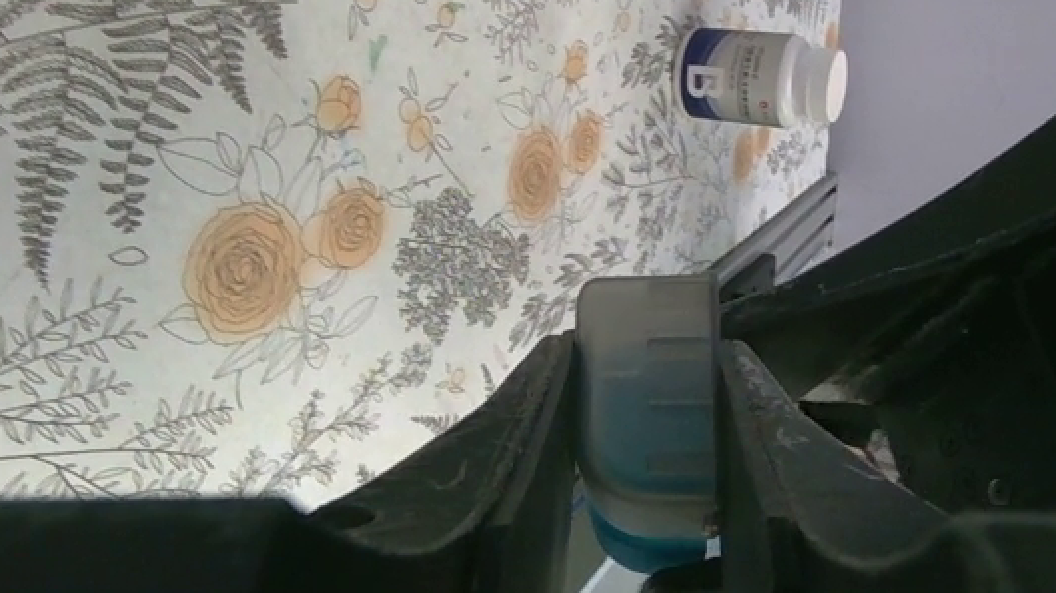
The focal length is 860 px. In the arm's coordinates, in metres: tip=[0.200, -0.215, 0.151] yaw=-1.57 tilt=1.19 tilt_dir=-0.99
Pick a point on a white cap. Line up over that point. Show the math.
White cap: pixel (819, 72)
Spot straight below the gripper: (120, 236)
Offset right in the picture: about 0.321 m
Offset up in the picture: about 0.003 m
Picture right, in the arm's axes = (cos(yaw), sin(yaw)) = (cos(-1.57), sin(-1.57)) = (0.001, -1.000)
Picture up, in the arm's axes = (-sin(yaw), cos(yaw)) = (1.000, 0.001)
Move = offset right * picture right + offset up * picture up = 0.321 * (0.001, -1.000) + 0.003 * (1.000, 0.001) = (0.003, -0.321) m
Target = tip + move = (0.200, -0.215) + (0.003, -0.321) = (0.203, -0.536) m
Length of the move = sqrt(0.003^2 + (-0.321)^2) = 0.321 m
Lined up already (within 0.02 m)? 0.321 >= 0.02, so no
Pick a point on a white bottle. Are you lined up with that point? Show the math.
White bottle: pixel (755, 78)
Spot straight below the gripper: (120, 236)
Offset right in the picture: about 0.314 m
Offset up in the picture: about -0.001 m
Picture right, in the arm's axes = (cos(yaw), sin(yaw)) = (cos(-1.57), sin(-1.57)) = (0.001, -1.000)
Picture up, in the arm's axes = (-sin(yaw), cos(yaw)) = (1.000, 0.001)
Move = offset right * picture right + offset up * picture up = 0.314 * (0.001, -1.000) + (-0.001) * (1.000, 0.001) = (-0.001, -0.314) m
Target = tip + move = (0.200, -0.215) + (-0.001, -0.314) = (0.199, -0.529) m
Length of the move = sqrt((-0.001)^2 + (-0.314)^2) = 0.314 m
Lined up (within 0.02 m)? 0.314 >= 0.02, so no
